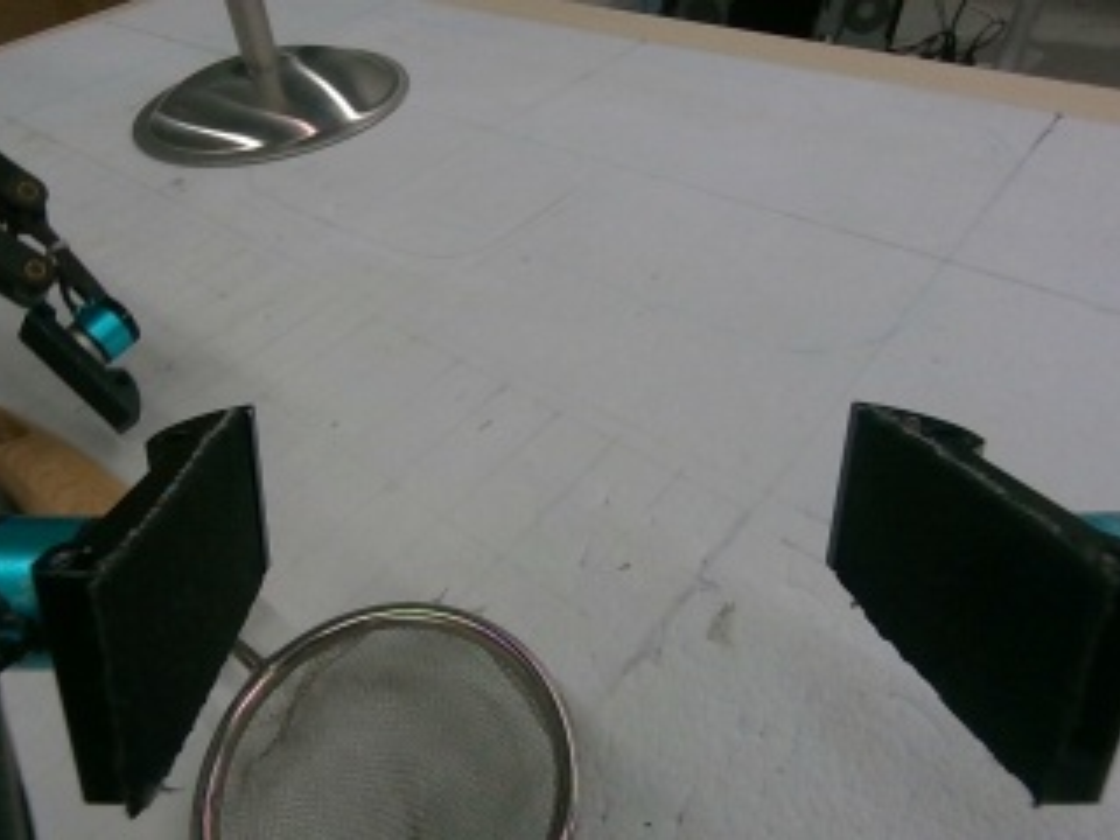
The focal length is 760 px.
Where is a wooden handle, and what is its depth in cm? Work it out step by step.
Pixel: (40, 467)
Opposite edges: (15, 502), (57, 438)
Size in pixels = √((57 - 15)² + (502 - 438)²) = 77 px
Physical size ≈ 2.0 cm
Distance = focal length × physical size / size in pixels = 760 × 2.0 / 77 = 19.7 cm
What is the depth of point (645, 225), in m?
0.280
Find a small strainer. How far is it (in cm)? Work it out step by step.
Pixel: (393, 736)
Opposite edges: (222, 722), (568, 722)
Size in pixels = 568 - 222 = 346 px
Physical size ≈ 7.1 cm
Distance = focal length × physical size / size in pixels = 760 × 7.1 / 346 = 15.6 cm
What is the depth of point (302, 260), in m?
0.290
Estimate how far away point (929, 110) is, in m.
0.320
